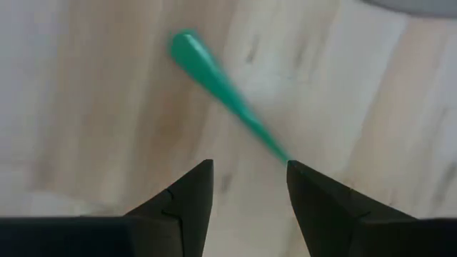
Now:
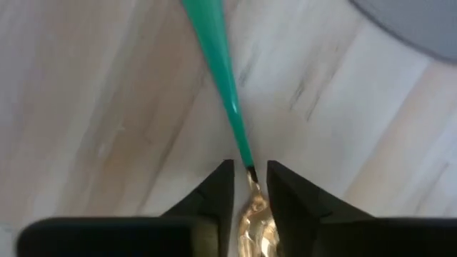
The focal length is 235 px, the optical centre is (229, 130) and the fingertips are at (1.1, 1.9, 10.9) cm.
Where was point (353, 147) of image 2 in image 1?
[352, 106]
